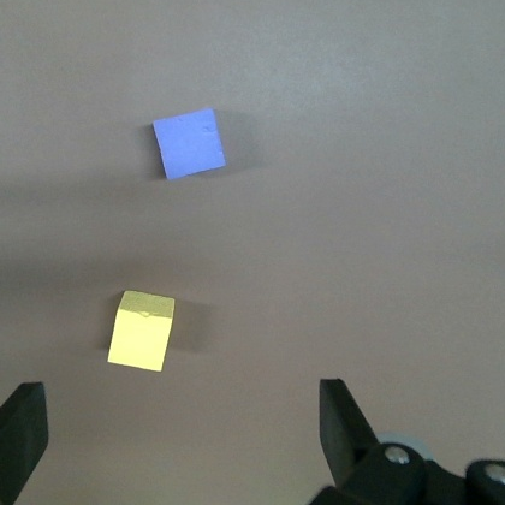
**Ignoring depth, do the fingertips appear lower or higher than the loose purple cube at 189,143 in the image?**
Lower.

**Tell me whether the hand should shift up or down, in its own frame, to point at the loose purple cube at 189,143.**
Up.

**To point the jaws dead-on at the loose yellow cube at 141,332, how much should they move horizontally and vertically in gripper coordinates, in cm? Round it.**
6 centimetres to the left / 10 centimetres down.

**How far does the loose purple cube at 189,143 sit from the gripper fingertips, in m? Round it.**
0.32 metres.

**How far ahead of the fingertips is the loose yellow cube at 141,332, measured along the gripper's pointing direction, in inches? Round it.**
13 inches.

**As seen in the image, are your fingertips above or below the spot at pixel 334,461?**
Above.

